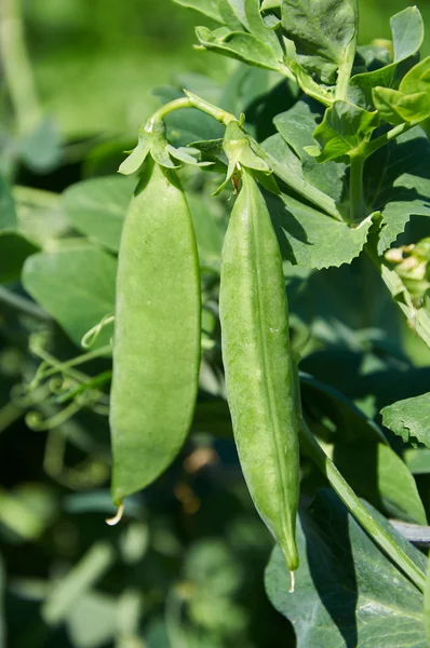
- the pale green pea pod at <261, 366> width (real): 1.2cm
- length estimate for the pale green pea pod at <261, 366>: 7.5cm
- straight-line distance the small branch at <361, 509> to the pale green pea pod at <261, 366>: 3.3cm
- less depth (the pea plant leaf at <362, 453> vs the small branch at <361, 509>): the small branch
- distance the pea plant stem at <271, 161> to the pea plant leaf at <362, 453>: 7.0cm
